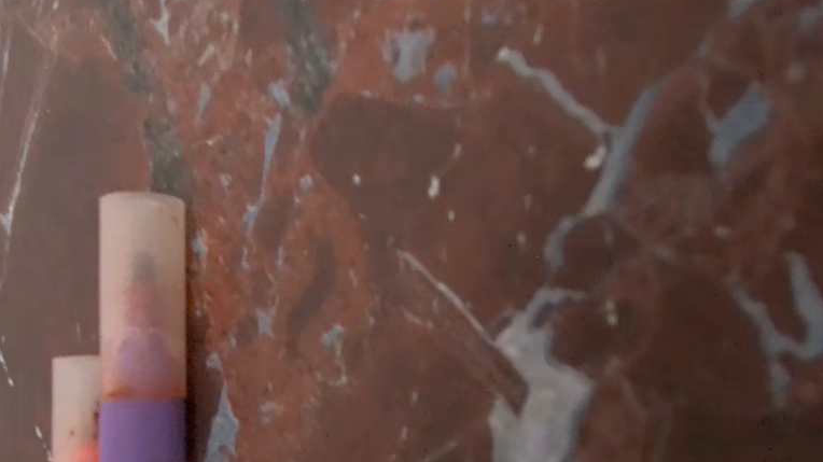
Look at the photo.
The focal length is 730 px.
In reality, the translucent pinkish pen cap seen at (137,220) is 1.5 centimetres wide.
